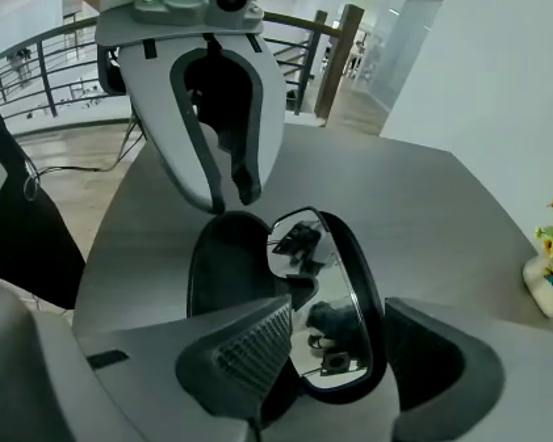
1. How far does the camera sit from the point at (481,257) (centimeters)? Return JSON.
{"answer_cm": 21.0}
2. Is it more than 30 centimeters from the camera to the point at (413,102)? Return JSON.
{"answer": true}
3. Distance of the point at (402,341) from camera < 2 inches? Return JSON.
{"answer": false}
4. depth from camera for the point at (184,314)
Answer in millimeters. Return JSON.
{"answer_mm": 166}
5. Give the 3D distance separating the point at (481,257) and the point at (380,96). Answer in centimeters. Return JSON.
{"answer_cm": 397.9}
